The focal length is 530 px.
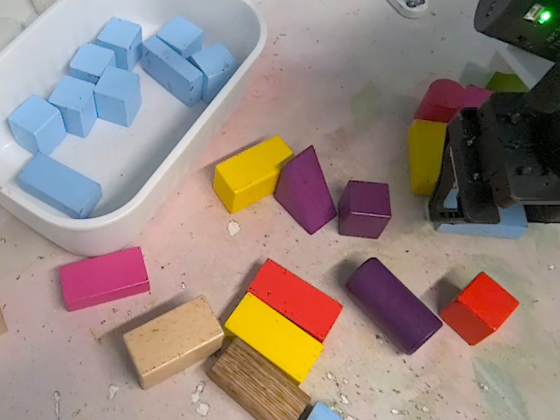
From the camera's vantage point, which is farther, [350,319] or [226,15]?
[226,15]

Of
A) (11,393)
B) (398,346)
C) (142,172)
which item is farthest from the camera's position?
(142,172)

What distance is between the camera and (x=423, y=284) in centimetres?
40.6

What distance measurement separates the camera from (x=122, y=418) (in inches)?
12.49

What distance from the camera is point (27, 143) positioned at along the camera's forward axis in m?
0.39

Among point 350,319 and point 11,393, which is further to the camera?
point 350,319

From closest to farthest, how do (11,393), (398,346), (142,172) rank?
(11,393), (398,346), (142,172)

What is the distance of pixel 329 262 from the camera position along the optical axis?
401mm

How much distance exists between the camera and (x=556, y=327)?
1.345ft

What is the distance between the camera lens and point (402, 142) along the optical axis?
472 millimetres

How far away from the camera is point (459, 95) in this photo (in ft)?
1.53

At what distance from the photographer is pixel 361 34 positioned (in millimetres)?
531

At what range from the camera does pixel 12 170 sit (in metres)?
0.39

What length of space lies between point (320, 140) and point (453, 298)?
5.99 inches

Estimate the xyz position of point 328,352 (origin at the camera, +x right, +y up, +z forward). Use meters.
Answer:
(0.029, -0.091, 0.367)

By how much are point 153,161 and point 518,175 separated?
247 millimetres

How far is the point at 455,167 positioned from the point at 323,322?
12.4 cm

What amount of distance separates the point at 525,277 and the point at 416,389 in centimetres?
12.1

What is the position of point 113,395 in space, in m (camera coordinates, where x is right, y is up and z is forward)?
(-0.109, -0.113, 0.323)

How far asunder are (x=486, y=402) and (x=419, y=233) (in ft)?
0.39

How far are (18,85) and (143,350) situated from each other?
0.23 m

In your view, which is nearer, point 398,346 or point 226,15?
point 398,346

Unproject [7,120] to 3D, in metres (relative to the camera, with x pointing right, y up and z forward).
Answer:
(-0.216, 0.066, 0.383)
